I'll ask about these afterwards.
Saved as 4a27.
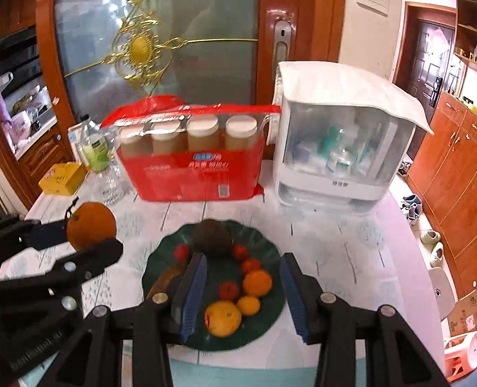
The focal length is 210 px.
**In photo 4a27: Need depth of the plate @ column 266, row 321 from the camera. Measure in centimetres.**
26.6 centimetres

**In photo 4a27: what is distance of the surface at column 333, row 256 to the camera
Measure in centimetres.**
36.6 centimetres

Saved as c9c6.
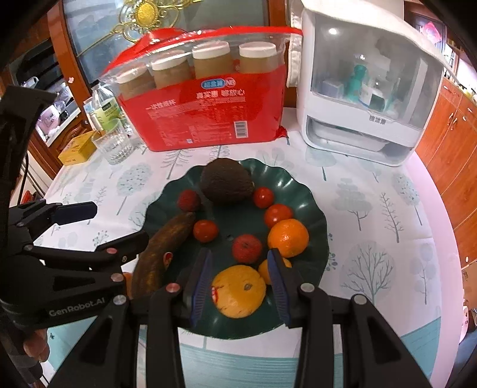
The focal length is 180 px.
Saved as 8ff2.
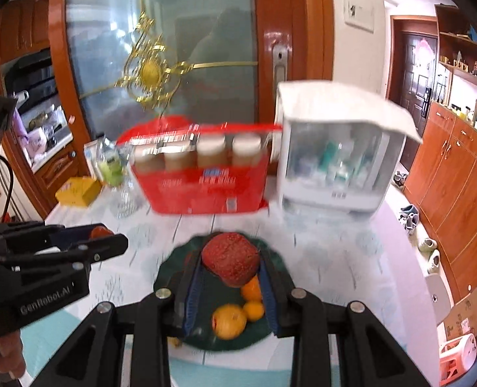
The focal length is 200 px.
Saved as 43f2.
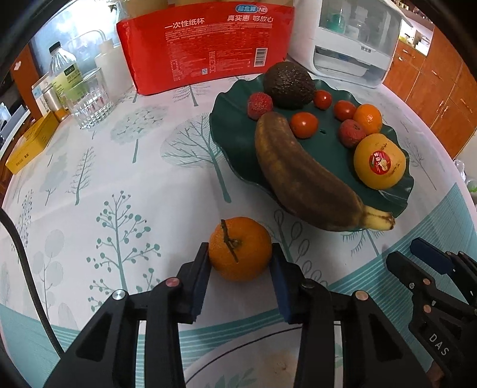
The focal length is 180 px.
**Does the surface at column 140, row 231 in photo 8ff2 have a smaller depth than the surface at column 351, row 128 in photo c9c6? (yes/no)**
no

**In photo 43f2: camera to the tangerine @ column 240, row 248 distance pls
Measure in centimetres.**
9.6 centimetres

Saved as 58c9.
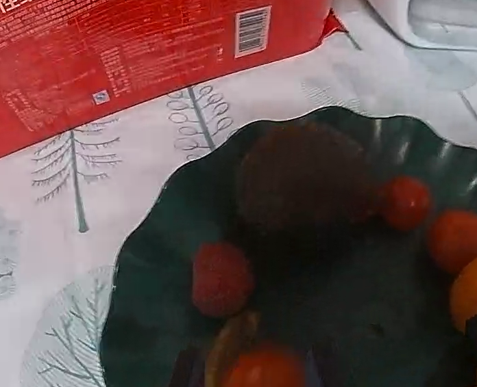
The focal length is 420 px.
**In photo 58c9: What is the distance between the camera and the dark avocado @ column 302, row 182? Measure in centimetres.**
16.9 centimetres

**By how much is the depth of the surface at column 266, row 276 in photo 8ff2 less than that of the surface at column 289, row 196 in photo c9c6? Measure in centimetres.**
15.1 centimetres

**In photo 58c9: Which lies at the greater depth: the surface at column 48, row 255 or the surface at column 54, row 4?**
the surface at column 48, row 255

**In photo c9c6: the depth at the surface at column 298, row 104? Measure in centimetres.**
29.5 centimetres

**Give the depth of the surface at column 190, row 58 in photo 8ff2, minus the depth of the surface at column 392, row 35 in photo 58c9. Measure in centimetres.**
12.4 centimetres

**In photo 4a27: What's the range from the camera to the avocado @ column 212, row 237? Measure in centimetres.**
33.9 centimetres

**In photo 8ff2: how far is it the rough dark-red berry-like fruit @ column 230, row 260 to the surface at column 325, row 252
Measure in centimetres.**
35.7 centimetres

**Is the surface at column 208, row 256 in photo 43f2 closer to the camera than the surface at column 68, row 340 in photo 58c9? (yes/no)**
yes

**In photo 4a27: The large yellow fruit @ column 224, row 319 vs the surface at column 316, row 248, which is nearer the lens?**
the large yellow fruit @ column 224, row 319

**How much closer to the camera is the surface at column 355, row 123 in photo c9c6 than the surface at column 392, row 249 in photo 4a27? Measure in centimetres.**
14.5 centimetres

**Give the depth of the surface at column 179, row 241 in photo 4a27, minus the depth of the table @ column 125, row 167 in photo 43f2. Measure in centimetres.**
20.7 centimetres

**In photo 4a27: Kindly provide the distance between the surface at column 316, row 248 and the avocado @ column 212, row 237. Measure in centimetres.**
20.3 centimetres

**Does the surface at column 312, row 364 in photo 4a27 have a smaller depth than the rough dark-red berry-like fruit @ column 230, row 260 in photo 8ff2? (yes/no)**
no

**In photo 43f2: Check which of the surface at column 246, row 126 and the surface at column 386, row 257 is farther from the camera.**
the surface at column 246, row 126

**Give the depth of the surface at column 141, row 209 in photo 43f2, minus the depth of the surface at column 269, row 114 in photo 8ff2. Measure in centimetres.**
-36.7 centimetres

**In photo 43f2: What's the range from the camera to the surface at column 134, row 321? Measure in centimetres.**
6.1 centimetres

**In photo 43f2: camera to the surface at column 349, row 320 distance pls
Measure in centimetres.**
5.7 centimetres

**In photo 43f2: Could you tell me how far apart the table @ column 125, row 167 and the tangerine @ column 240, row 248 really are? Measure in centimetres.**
15.4 centimetres

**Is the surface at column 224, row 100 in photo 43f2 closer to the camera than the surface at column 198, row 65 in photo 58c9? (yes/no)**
yes

